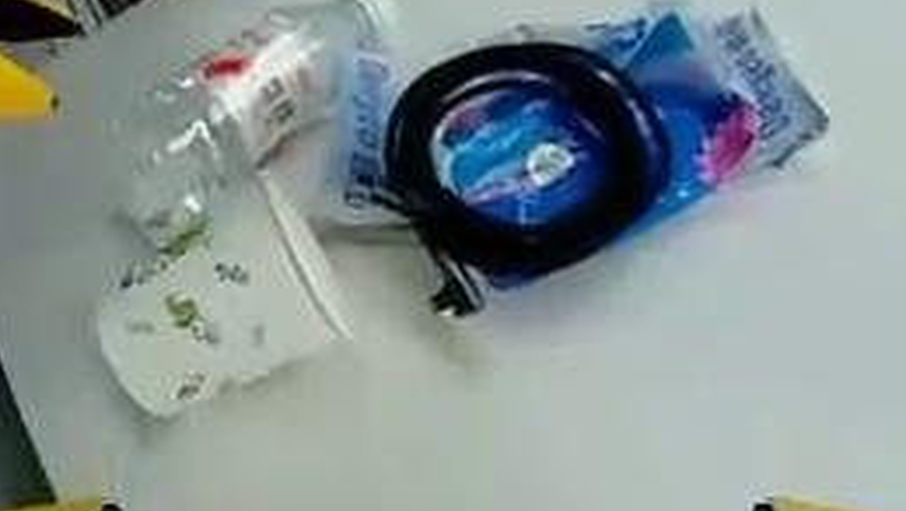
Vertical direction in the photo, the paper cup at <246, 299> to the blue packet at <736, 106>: up.
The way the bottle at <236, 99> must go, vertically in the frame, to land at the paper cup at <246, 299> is down.
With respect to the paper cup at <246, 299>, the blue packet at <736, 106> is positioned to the right in the frame.
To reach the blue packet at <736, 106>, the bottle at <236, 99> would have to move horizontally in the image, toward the right.
